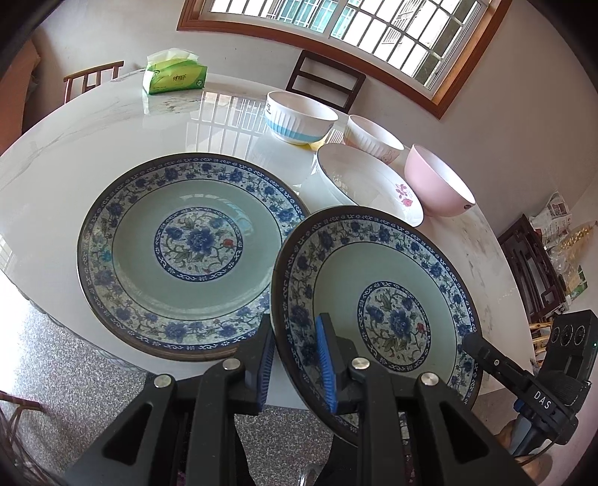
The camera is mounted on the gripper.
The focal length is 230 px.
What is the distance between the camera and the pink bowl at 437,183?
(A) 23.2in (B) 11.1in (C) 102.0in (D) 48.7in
(B)
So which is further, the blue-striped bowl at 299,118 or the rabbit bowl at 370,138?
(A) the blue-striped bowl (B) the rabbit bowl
(B)
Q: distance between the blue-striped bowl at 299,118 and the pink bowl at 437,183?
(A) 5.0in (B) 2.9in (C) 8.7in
(C)
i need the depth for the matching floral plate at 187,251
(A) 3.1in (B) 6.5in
(B)
